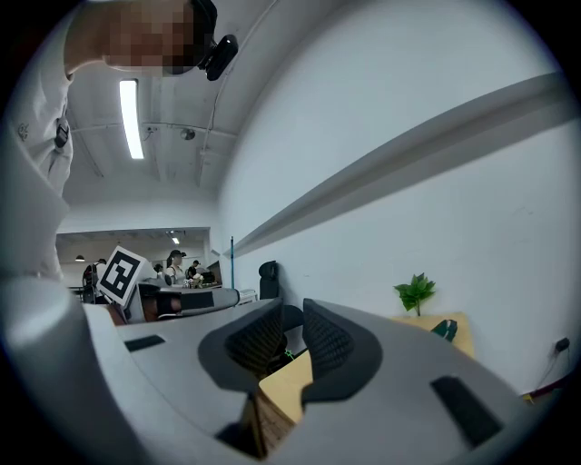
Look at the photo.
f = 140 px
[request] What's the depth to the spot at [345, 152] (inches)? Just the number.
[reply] 22.3
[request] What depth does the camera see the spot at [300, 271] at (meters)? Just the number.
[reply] 1.095
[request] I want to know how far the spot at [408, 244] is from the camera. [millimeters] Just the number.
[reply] 512
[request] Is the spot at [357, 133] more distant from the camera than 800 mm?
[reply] no
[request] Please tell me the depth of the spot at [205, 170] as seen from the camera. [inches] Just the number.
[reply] 100.9
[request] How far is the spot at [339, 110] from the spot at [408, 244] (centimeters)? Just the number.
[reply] 74.8
